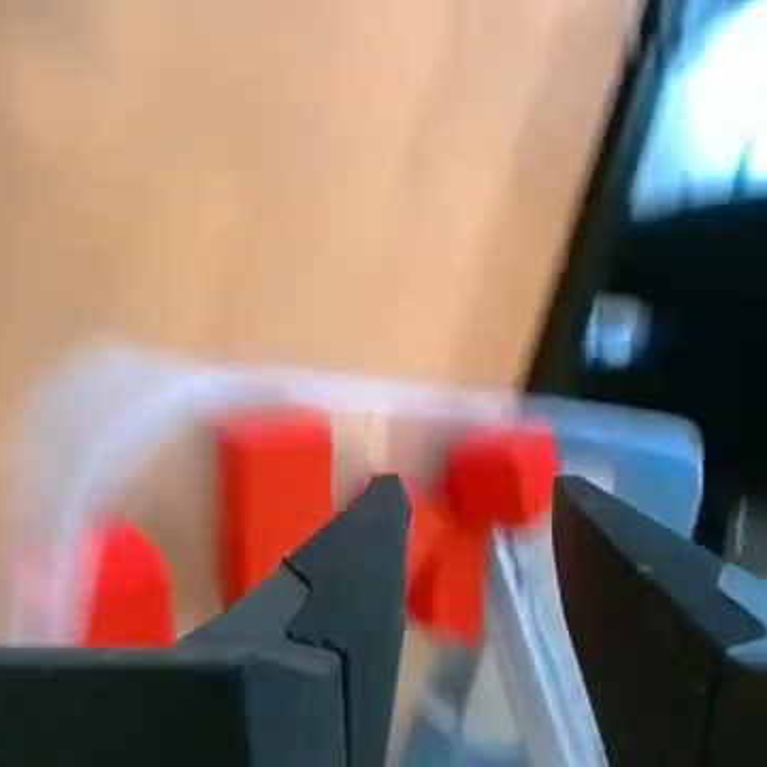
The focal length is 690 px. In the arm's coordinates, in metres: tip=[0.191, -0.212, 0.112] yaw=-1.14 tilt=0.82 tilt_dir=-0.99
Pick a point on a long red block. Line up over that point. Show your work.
Long red block: at (278, 439)
Going straight down, the gripper lands at: (140, 395)
Offset right in the image ≈ 0.024 m
Offset up in the image ≈ -0.012 m
Image right, in the arm's axes = (cos(yaw), sin(yaw)) = (cos(-1.14), sin(-1.14)) = (0.418, -0.909)
Image up, in the arm's axes = (-sin(yaw), cos(yaw)) = (0.909, 0.418)
Move = offset right × image right + offset up × image up = 0.024 × (0.418, -0.909) + (-0.012) × (0.909, 0.418) = (-0.001, -0.027) m
Target = tip + move = (0.191, -0.212) + (-0.001, -0.027) = (0.190, -0.239) m
Length of the move = √((-0.001)² + (-0.027)²) = 0.027 m
Lined up already (within 0.02 m)? 0.027 ≥ 0.02, so no
